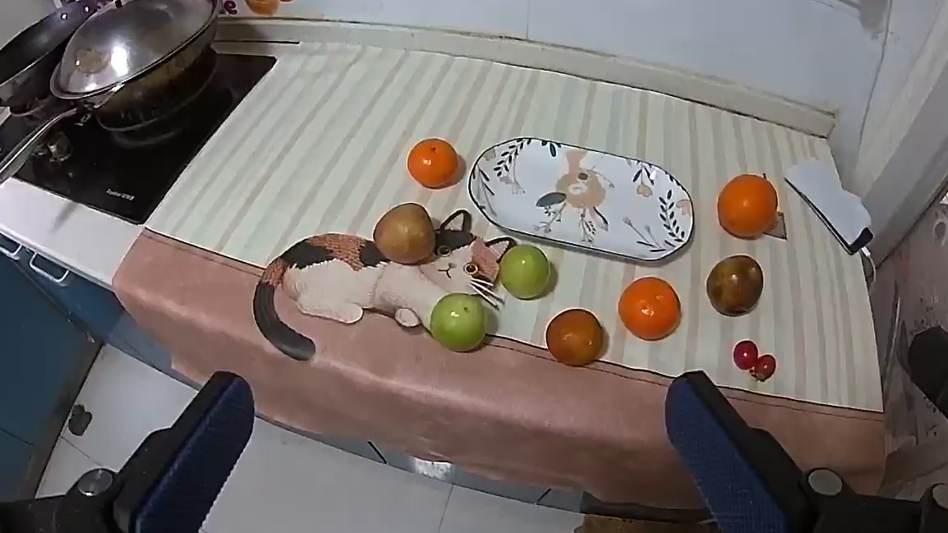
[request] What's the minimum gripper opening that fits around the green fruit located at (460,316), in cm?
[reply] roughly 5cm
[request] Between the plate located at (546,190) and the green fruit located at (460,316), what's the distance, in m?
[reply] roughly 0.23m
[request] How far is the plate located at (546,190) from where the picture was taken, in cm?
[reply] roughly 63cm
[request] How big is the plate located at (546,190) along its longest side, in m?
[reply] roughly 0.29m
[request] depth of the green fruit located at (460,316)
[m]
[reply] roughly 0.47m
